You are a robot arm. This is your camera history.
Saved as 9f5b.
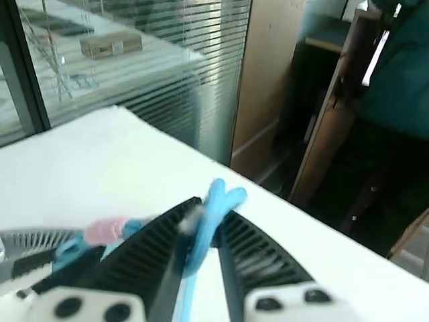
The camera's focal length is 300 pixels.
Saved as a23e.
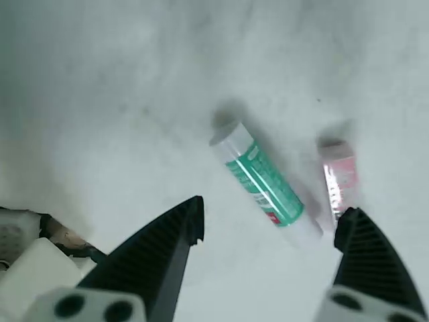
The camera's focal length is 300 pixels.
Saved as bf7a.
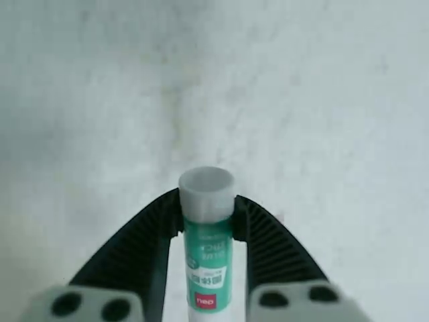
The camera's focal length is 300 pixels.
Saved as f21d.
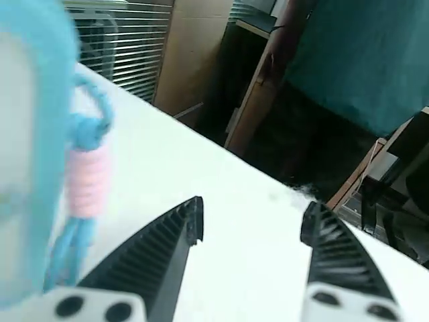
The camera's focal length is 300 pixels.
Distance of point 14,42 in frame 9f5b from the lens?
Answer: 55.8 cm
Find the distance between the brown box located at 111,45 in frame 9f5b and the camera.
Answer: 73.7 cm
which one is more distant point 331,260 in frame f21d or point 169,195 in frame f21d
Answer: point 169,195 in frame f21d
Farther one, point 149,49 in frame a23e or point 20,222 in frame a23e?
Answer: point 20,222 in frame a23e
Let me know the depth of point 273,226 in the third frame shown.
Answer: 11.5 cm
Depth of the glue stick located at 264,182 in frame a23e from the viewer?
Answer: 15.7 cm
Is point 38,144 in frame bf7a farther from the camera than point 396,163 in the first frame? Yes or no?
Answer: no
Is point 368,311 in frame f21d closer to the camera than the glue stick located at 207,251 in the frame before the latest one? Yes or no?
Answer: yes
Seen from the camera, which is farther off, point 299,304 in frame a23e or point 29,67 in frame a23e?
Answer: point 299,304 in frame a23e
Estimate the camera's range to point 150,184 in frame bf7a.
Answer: 21.3 cm
